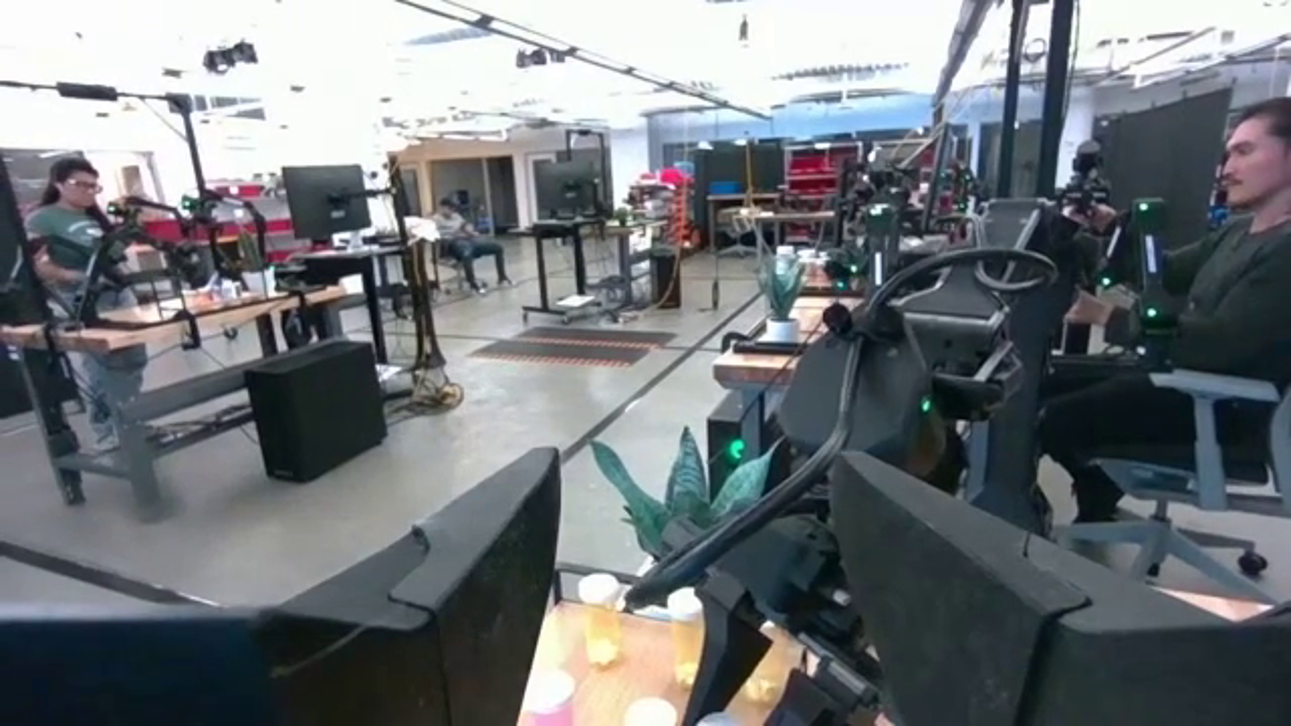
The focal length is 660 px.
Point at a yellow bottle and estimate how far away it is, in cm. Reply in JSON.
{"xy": [598, 585], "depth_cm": 45.6}
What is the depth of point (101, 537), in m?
2.696
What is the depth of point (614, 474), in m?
0.672
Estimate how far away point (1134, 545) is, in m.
1.930
